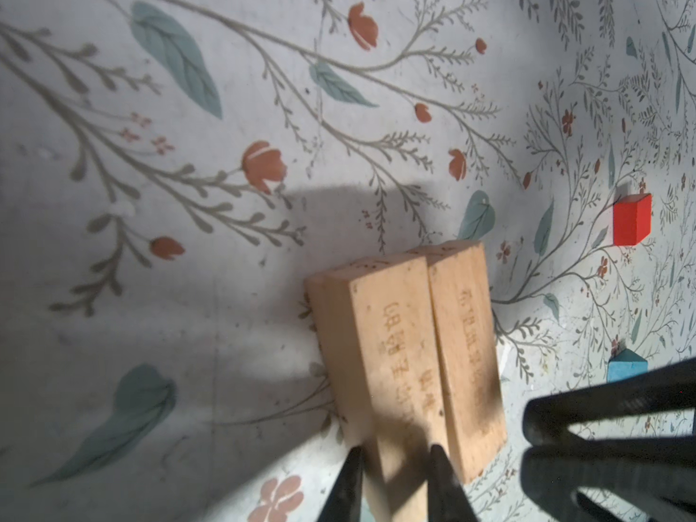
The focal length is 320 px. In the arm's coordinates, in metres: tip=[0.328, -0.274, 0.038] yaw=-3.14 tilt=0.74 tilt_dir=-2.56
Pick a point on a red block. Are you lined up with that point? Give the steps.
Red block: pixel (632, 220)
Where the gripper would land, going straight down: (393, 467)
Offset right in the image ~ 0.222 m
Offset up in the image ~ 0.081 m
Image right, in the arm's axes = (cos(yaw), sin(yaw)) = (cos(-3.14), sin(-3.14)) = (-1.000, -0.002)
Image up, in the arm's axes = (-sin(yaw), cos(yaw)) = (0.002, -1.000)
Move = offset right * image right + offset up * image up = 0.222 * (-1.000, -0.002) + 0.081 * (0.002, -1.000) = (-0.222, -0.081) m
Goal = tip + move = (0.328, -0.274) + (-0.222, -0.081) = (0.106, -0.355) m
Length of the move = sqrt((-0.222)**2 + (-0.081)**2) = 0.236 m
Lined up (within 0.02 m)? 0.236 >= 0.02, so no
